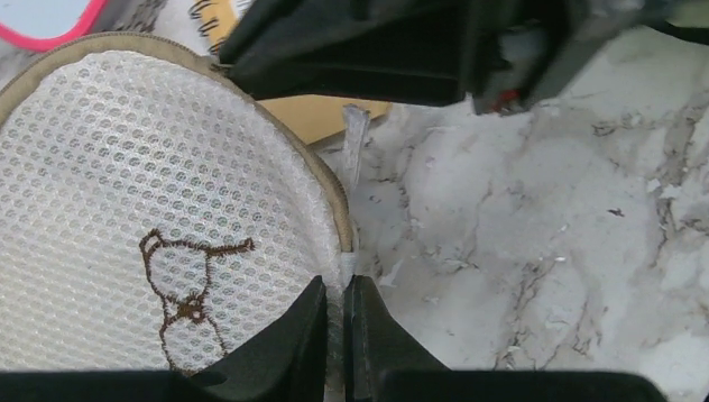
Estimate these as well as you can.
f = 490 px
Operator: If you stretched a string from point column 591, row 35 straight to point column 664, row 30, how long would it be?
Robot: Approximately 25.2 centimeters.
Operator: Distance of point column 697, row 82 from the lens?
Robot: Approximately 27.3 centimeters.
Operator: quick q: point column 394, row 124 farther from cam than point column 591, row 35? True or false?
Robot: True.
Operator: How far back from the lens is point column 664, row 30?
Robot: Approximately 27.8 centimeters.
Operator: Need depth of point column 137, row 147 from the camera.
Robot: Approximately 15.6 centimeters.
Operator: Say the depth of point column 112, row 113.
Robot: Approximately 15.7 centimeters.
Operator: How far back from the lens is point column 181, row 102?
Robot: Approximately 15.4 centimeters.
